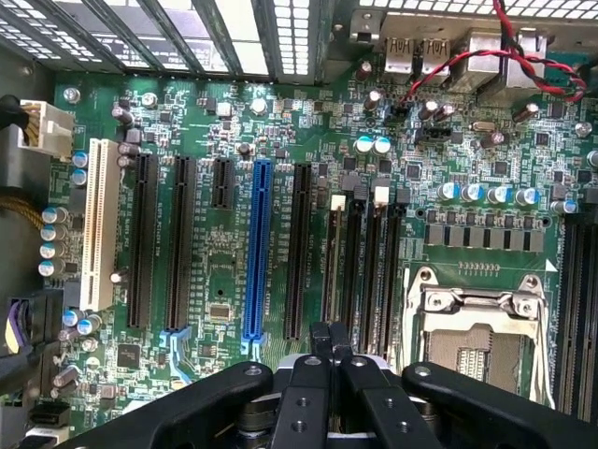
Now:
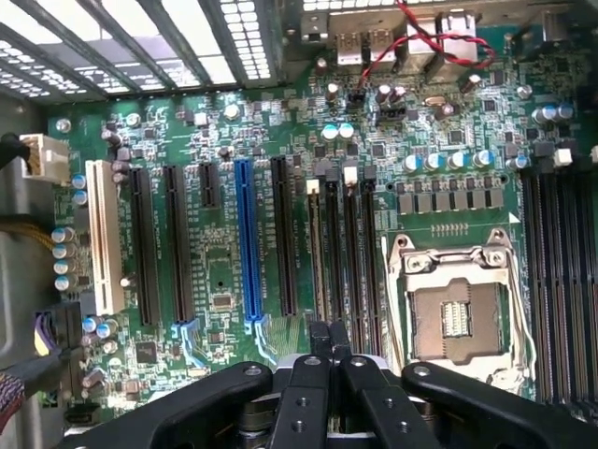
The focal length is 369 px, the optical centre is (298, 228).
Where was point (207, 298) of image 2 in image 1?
[204, 307]
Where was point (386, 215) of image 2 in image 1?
[412, 243]
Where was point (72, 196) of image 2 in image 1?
[70, 174]
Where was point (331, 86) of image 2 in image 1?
[373, 94]
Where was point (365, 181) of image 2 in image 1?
[396, 205]
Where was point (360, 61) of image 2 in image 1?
[409, 70]
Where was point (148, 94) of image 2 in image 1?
[169, 73]
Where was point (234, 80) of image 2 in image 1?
[266, 72]
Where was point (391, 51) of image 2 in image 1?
[448, 65]
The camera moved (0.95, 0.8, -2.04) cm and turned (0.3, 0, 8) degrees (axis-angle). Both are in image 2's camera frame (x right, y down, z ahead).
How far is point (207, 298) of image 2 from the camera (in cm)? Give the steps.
In image 1: (204, 307)
Lens distortion: small
With the camera's turn undone = (204, 307) rotated by (-0.3, 0, -8) degrees = (216, 321)
Shift in y = 321 − 298 = 23 px
Pixels from centre = 321 − 228 = 93 px
Depth = (focal length × move down − pixels from centre × move ahead) ÷ shift = (369 × 0.8 − 93 × (-2.04)) ÷ 23 = (295.2 − (-189.72)) ÷ 23 = 484.92 ÷ 23 = 21.1 cm
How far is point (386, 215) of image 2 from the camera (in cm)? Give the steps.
In image 1: (412, 243)
Lens distortion: small
With the camera's turn undone = (412, 243) rotated by (-0.3, 0, -8) degrees = (413, 229)
Shift in x = 413 − 386 = 27 px
Pixels from centre = 413 − 298 = 115 px
Depth = (focal length × move right − pixels from centre × move ahead) ÷ shift = (369 × 0.95 − 115 × (-2.04)) ÷ 27 = (350.55 − (-234.6)) ÷ 27 = 585.15 ÷ 27 = 21.7 cm
